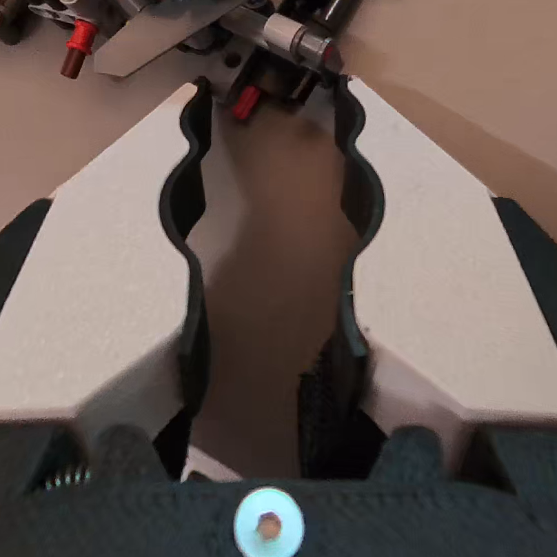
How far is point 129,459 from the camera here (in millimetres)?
63

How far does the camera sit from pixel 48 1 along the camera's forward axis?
0.133m

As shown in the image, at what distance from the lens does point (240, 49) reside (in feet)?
0.449

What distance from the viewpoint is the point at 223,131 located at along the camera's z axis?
151mm

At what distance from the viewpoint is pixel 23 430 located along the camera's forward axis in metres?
0.066

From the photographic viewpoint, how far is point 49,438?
0.066 m

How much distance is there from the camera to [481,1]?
139mm

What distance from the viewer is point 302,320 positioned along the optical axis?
14.8 cm
